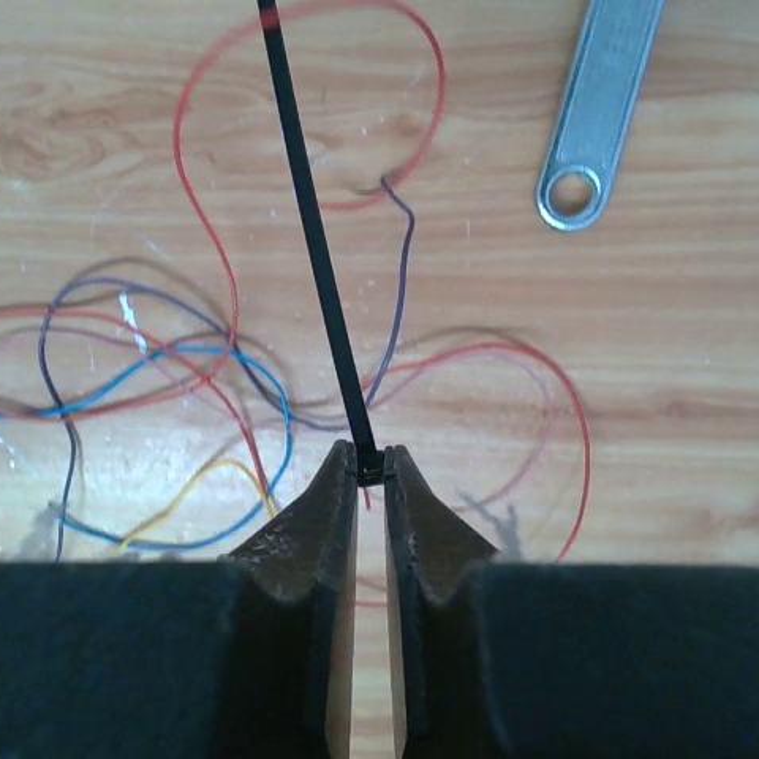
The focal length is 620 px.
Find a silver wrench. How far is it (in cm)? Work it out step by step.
Location: (619, 32)
Opposite edges: (563, 101), (630, 120)
Size in pixels = √((630 - 563)² + (120 - 101)²) = 70 px
Physical size ≈ 2.5 cm
Depth = focal length × physical size / size in pixels = 620 × 2.5 / 70 = 22.1 cm
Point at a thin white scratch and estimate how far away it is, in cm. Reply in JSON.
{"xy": [122, 296], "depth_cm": 25.2}
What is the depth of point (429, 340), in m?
0.254
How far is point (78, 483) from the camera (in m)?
0.286
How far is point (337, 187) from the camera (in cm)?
23.3
